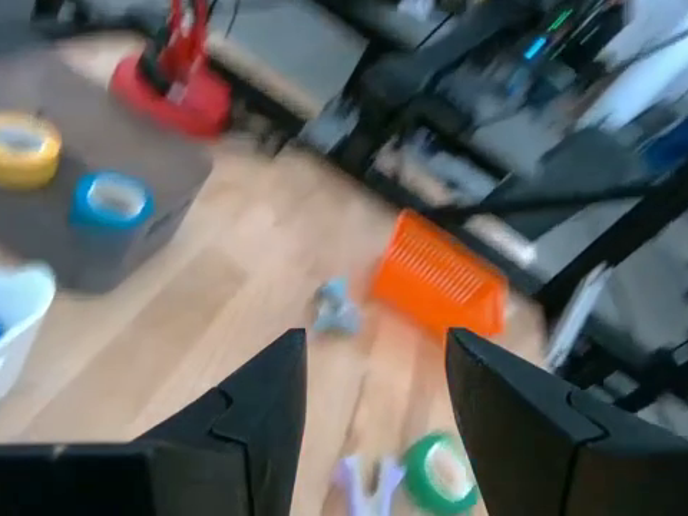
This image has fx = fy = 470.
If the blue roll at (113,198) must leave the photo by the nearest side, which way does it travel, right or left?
Left.

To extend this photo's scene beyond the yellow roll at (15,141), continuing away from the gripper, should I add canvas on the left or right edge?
Left.

